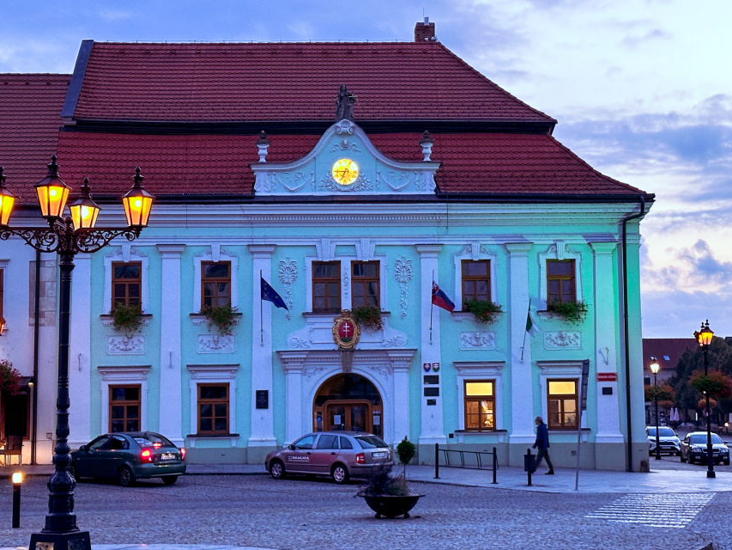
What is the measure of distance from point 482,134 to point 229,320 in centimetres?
1065

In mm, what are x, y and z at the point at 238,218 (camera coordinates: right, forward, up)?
(-3984, 35342, 1764)

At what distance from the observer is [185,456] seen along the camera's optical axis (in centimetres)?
3457

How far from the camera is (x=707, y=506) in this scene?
2306 centimetres

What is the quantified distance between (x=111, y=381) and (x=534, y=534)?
66.9ft

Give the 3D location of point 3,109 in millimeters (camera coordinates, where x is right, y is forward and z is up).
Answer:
(-12679, 39499, 5784)

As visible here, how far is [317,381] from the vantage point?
3520 centimetres

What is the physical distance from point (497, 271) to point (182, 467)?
12.5 meters

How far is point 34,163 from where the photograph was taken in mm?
36579

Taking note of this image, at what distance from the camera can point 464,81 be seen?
40538 millimetres

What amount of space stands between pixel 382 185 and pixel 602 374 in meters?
9.15

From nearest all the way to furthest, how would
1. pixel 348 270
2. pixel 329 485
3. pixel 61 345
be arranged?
pixel 61 345
pixel 329 485
pixel 348 270

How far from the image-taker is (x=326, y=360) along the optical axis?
35166mm

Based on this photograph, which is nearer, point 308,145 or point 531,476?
point 531,476

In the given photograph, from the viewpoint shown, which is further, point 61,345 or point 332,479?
point 332,479

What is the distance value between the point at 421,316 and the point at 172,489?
11.1m

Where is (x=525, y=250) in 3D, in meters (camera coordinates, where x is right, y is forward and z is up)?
(5.07, 35.75, 0.78)

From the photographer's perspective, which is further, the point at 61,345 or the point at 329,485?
the point at 329,485

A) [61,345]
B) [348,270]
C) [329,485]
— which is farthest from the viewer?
[348,270]

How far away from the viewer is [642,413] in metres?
35.3

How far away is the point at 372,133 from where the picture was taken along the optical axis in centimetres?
3797

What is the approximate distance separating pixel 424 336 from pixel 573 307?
477 cm

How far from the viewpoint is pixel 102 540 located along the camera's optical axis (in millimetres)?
16920
